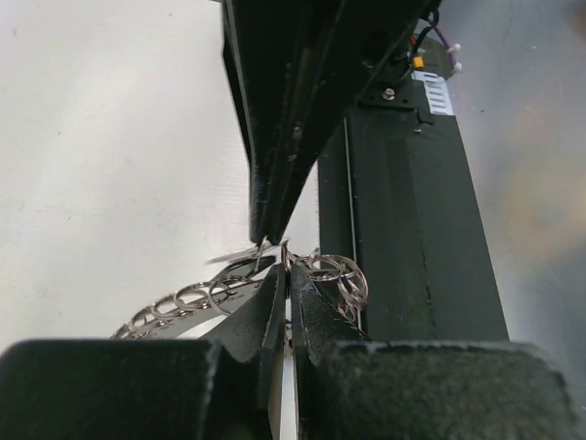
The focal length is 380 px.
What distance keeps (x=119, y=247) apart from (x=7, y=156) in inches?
5.85

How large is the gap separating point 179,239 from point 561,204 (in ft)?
1.31

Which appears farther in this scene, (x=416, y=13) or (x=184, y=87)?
(x=184, y=87)

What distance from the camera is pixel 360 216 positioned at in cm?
37.2

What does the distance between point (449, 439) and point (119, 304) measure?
12.59 inches

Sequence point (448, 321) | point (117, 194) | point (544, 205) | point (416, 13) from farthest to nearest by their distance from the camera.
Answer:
point (544, 205) > point (117, 194) > point (448, 321) > point (416, 13)

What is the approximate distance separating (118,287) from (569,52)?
645mm

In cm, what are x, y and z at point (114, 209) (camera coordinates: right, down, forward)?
(-16.2, -0.9, 34.4)

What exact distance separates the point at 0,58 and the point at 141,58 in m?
0.15

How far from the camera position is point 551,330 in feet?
1.11

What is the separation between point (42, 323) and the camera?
290 millimetres

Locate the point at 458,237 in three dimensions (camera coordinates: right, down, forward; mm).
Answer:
(162, 18, 370)

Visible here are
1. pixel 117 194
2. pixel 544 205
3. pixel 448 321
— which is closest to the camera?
pixel 448 321

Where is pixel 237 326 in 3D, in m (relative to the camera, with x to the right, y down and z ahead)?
(-0.013, 0.024, 0.086)

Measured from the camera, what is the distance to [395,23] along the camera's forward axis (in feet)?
0.30

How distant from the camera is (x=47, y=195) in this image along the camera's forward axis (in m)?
0.34

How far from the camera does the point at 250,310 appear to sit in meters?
0.10

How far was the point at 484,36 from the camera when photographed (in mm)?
532

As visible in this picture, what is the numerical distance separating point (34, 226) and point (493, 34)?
61.0 centimetres

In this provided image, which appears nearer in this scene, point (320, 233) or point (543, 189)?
point (320, 233)

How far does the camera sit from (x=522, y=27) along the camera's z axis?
55.1cm

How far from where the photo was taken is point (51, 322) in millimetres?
292

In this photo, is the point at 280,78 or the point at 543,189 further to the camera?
the point at 543,189
